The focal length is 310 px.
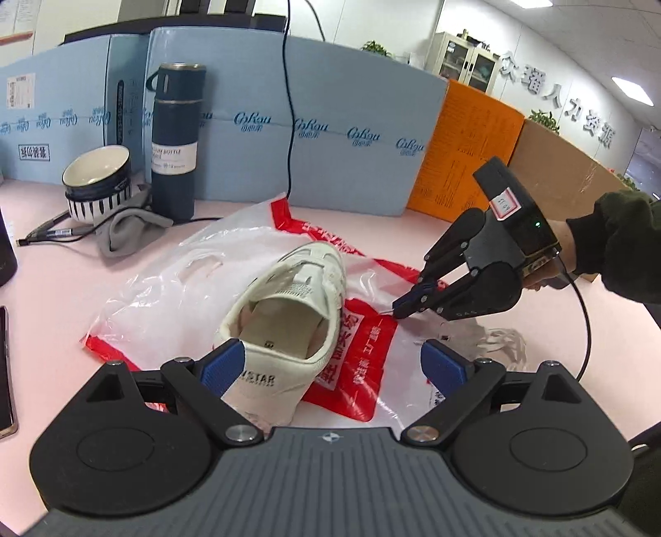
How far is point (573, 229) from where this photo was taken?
242 millimetres

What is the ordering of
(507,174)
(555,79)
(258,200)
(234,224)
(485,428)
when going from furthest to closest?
(555,79)
(258,200)
(234,224)
(507,174)
(485,428)

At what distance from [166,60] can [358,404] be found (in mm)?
486

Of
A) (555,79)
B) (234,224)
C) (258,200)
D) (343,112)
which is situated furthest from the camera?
(555,79)

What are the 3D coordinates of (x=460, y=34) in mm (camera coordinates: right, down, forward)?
(1652, -3022, 2864)

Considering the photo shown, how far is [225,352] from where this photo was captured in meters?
0.116

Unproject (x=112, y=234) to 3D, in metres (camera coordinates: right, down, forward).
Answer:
(-0.251, -0.041, 0.292)

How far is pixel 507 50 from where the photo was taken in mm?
2953

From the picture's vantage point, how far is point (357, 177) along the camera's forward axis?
507 millimetres

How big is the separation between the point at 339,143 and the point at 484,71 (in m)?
3.930

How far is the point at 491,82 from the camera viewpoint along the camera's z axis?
307.8cm

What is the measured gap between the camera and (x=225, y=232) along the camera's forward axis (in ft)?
1.203

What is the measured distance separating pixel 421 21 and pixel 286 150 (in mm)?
3980

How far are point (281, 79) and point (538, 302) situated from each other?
0.568m

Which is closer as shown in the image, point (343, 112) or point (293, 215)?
point (343, 112)

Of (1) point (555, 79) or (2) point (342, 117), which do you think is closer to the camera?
(2) point (342, 117)

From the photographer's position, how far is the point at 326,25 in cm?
294.2

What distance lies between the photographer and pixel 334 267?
0.308 meters

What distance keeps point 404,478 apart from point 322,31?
13.691ft

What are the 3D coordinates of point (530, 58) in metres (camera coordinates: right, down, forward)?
(2.836, -3.004, 2.951)

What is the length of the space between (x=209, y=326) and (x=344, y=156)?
0.338 metres

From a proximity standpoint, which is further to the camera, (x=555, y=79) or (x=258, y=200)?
(x=555, y=79)

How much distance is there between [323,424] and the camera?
229mm
